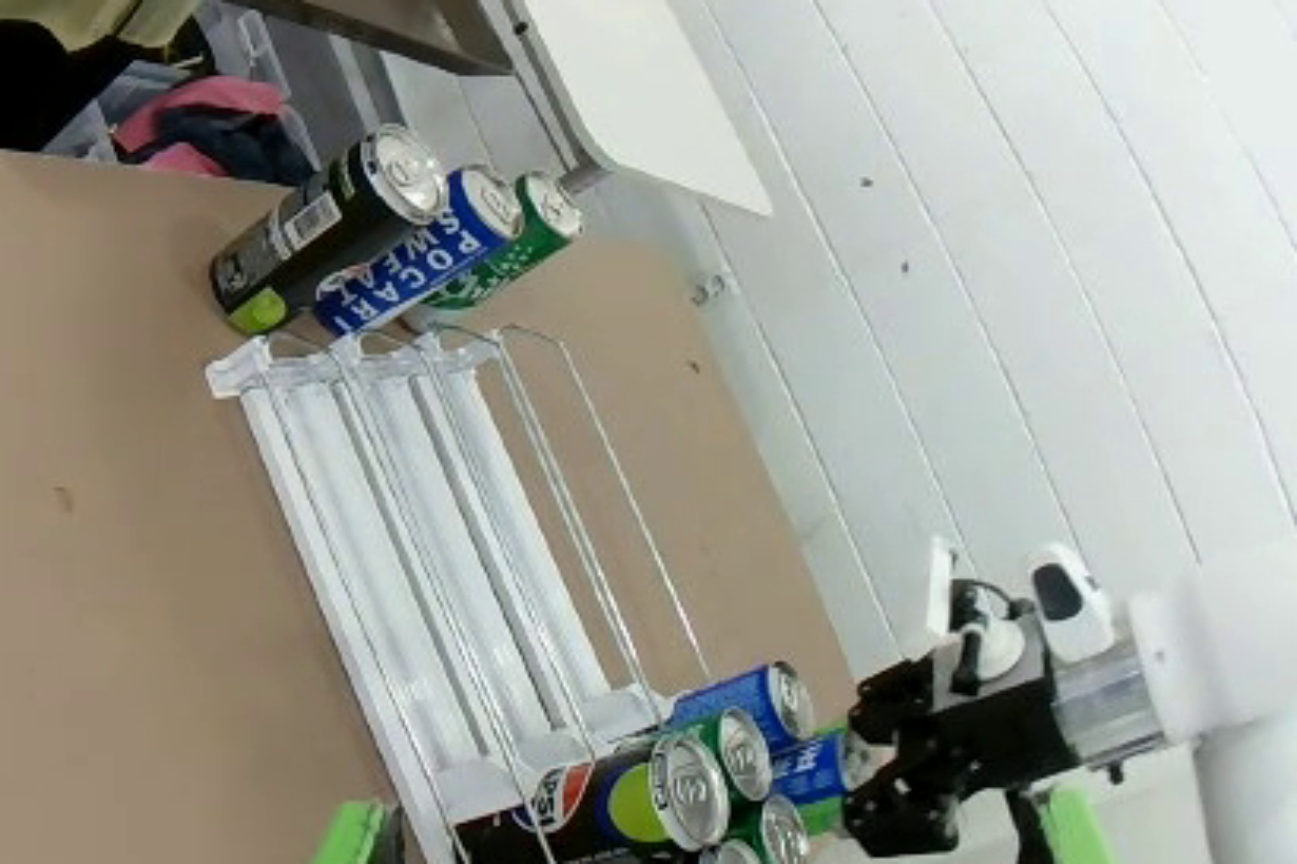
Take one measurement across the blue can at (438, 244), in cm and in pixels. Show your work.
Physical size ≈ 12.7 cm
Opposite edges: (337, 333), (504, 188)
Size in the image = √((504 - 337)² + (333 - 188)²) = 221 px
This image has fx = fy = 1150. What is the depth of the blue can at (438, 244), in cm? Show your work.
Depth = focal length · physical size / size in the image = 1150 · 12.7 / 221 = 66.1 cm
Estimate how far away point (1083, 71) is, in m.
1.200
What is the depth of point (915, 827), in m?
0.578
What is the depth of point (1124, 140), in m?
1.186
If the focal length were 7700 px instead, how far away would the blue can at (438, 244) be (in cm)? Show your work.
Depth = focal length · physical size / size in the image = 7700 · 12.7 / 221 = 442.5 cm
